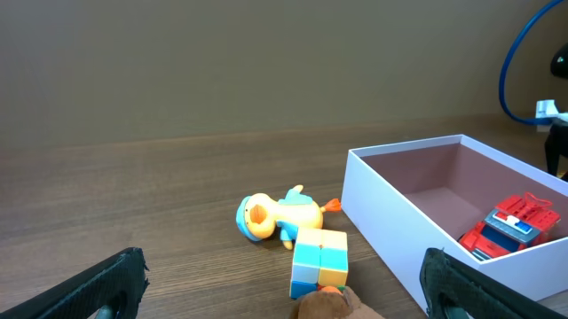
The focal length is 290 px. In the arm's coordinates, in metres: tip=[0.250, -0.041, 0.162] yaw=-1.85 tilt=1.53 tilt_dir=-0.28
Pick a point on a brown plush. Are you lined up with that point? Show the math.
Brown plush: pixel (322, 305)
Where the gripper would land, going straight down: below the image
Gap right in the image ≈ 0.032 m
Gap up in the image ≈ 0.064 m
Image right, in the arm's axes = (cos(yaw), sin(yaw)) = (cos(-1.85), sin(-1.85)) = (-0.276, -0.961)
Image up, in the arm's axes = (-sin(yaw), cos(yaw)) = (0.961, -0.276)
Move = gap right * image right + gap up * image up = 0.032 * (-0.276, -0.961) + 0.064 * (0.961, -0.276) = (0.053, -0.048) m
Goal = tip + move = (0.250, -0.041) + (0.053, -0.048) = (0.303, -0.089) m
Length of the move = sqrt(0.053^2 + (-0.048)^2) = 0.072 m
Lined up (within 0.02 m)? 0.072 >= 0.02, so no
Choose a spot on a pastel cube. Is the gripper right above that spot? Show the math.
Pastel cube: pixel (298, 286)
Where the gripper would land, going straight down: below the image
Gap right in the image ≈ 0.017 m
Gap up in the image ≈ 0.110 m
Image right, in the arm's axes = (cos(yaw), sin(yaw)) = (cos(-1.85), sin(-1.85)) = (-0.276, -0.961)
Image up, in the arm's axes = (-sin(yaw), cos(yaw)) = (0.961, -0.276)
Move = gap right * image right + gap up * image up = 0.017 * (-0.276, -0.961) + 0.110 * (0.961, -0.276) = (0.101, -0.047) m
Goal = tip + move = (0.250, -0.041) + (0.101, -0.047) = (0.351, -0.088) m
Length of the move = sqrt(0.101^2 + (-0.047)^2) = 0.111 m
Lined up (within 0.02 m)? 0.111 >= 0.02, so no
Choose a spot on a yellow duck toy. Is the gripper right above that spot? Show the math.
Yellow duck toy: pixel (293, 213)
Where the gripper would land, going straight down: below the image
Gap right in the image ≈ 0.014 m
Gap up in the image ≈ 0.191 m
Image right, in the arm's axes = (cos(yaw), sin(yaw)) = (cos(-1.85), sin(-1.85)) = (-0.276, -0.961)
Image up, in the arm's axes = (-sin(yaw), cos(yaw)) = (0.961, -0.276)
Move = gap right * image right + gap up * image up = 0.014 * (-0.276, -0.961) + 0.191 * (0.961, -0.276) = (0.180, -0.066) m
Goal = tip + move = (0.250, -0.041) + (0.180, -0.066) = (0.430, -0.107) m
Length of the move = sqrt(0.180^2 + (-0.066)^2) = 0.192 m
Lined up (within 0.02 m)? 0.192 >= 0.02, so no
